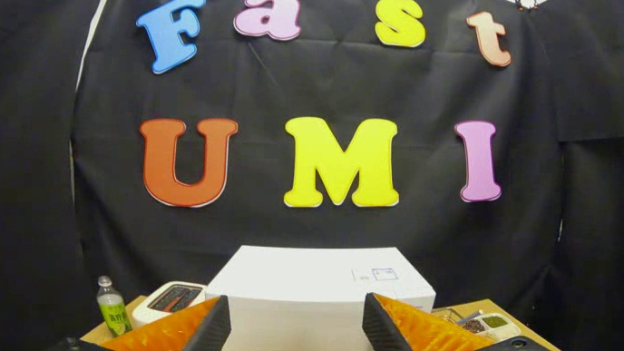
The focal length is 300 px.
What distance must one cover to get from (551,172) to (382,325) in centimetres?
116.4

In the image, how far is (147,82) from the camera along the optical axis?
797mm

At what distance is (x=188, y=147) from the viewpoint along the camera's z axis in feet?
2.66

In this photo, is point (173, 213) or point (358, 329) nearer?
point (358, 329)

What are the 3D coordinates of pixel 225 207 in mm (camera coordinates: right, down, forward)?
(-252, 106, 814)

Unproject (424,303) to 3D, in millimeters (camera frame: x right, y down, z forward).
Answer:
(193, 247, 423)

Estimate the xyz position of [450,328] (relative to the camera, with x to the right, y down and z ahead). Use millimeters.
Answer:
(59, 73, 96)

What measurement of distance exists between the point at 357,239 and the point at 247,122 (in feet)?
1.68

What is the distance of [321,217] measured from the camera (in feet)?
2.73

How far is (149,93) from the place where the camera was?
31.43 inches

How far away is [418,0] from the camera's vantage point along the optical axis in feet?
2.80

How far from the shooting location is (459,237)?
32.99 inches

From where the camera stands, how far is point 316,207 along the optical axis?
0.83m

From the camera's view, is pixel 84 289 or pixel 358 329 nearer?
pixel 358 329

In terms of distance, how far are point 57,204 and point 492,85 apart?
153.6 centimetres

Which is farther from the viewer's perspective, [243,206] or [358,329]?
[243,206]

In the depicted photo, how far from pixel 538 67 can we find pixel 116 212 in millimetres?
1691

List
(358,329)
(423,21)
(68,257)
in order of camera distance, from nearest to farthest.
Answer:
(358,329) → (68,257) → (423,21)

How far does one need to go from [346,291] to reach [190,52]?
35.37 inches

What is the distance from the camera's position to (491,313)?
641 mm

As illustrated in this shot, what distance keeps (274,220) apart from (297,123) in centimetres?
33.1

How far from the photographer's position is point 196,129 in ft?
2.67

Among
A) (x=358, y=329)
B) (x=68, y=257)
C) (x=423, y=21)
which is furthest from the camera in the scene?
(x=423, y=21)
